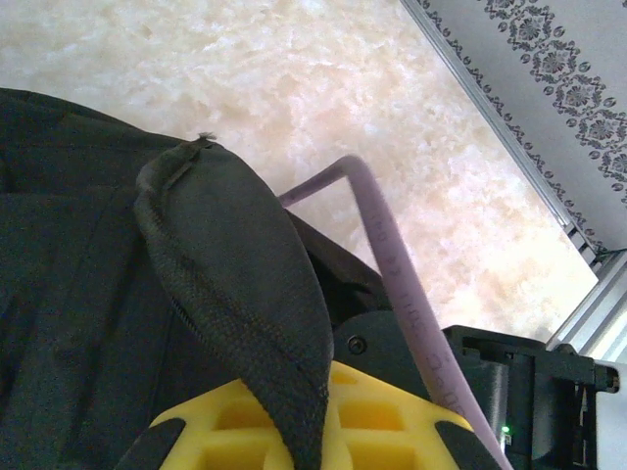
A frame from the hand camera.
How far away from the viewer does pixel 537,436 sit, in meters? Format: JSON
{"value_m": 0.173}

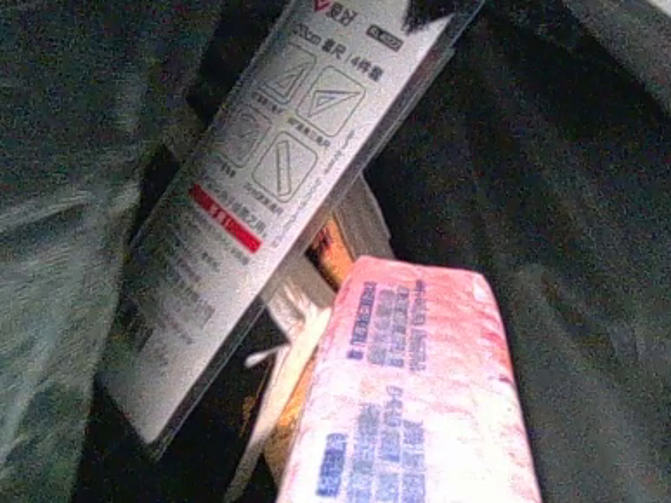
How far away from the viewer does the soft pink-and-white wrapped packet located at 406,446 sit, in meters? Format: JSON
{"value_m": 0.072}

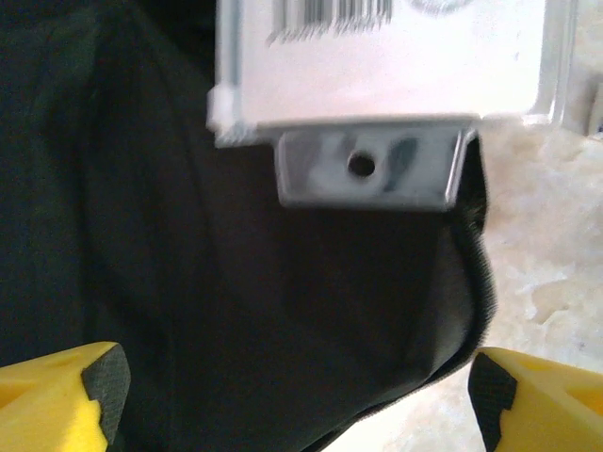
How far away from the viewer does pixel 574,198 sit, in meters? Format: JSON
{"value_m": 0.309}

